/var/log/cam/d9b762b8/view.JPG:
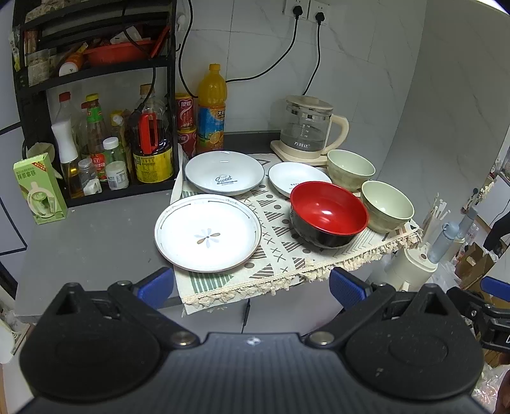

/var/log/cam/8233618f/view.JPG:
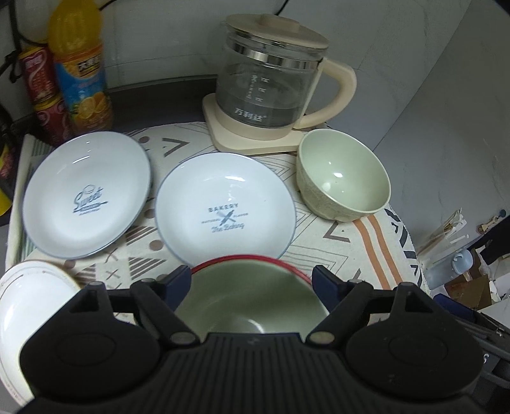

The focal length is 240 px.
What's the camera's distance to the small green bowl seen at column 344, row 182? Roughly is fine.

39 cm.

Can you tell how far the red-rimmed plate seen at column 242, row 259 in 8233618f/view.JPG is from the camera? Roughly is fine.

20 cm.

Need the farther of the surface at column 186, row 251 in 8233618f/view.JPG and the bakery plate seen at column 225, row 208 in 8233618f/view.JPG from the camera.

The bakery plate seen at column 225, row 208 in 8233618f/view.JPG.

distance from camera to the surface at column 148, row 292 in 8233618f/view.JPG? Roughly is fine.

8 cm.

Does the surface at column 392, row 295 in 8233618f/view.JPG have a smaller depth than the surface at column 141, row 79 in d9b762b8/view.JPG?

Yes.

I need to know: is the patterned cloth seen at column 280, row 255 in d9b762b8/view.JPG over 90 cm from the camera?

No.

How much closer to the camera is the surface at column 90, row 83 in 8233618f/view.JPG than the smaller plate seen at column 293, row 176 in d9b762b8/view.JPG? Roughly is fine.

42 cm.

